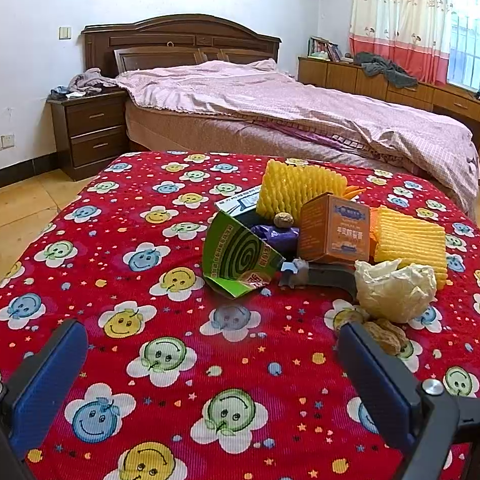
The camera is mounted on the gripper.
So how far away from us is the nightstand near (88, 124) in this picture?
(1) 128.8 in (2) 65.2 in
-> 2
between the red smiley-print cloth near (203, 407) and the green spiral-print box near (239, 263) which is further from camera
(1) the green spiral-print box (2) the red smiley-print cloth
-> 1
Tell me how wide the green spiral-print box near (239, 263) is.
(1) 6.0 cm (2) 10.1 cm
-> 1
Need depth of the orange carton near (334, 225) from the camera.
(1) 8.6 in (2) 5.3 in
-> 1
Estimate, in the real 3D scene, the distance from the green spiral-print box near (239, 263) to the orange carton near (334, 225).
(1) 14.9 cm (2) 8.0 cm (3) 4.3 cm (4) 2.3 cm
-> 2
